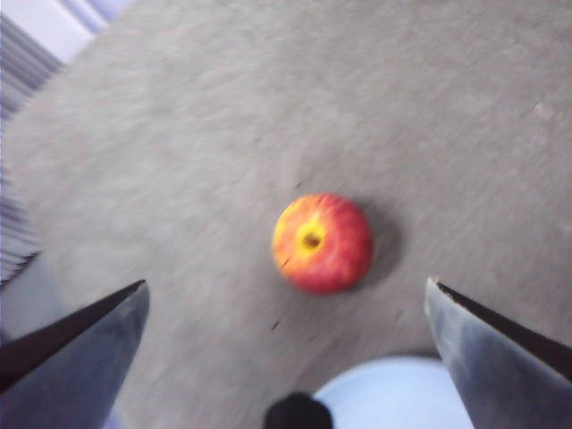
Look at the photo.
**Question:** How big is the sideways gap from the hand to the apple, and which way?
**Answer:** right by 22mm

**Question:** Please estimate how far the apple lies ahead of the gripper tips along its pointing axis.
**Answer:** 147mm

